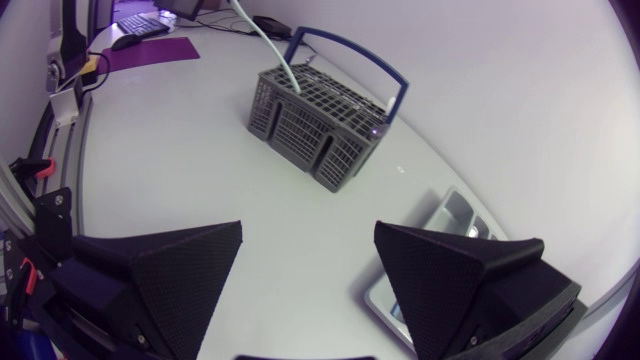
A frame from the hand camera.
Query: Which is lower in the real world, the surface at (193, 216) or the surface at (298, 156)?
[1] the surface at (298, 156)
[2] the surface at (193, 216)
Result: [2]
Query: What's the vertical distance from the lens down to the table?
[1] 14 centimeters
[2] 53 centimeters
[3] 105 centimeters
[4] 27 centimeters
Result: [4]
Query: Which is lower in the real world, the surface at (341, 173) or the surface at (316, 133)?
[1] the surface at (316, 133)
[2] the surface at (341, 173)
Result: [2]
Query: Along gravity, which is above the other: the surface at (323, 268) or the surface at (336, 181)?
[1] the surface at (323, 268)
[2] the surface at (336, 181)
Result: [2]
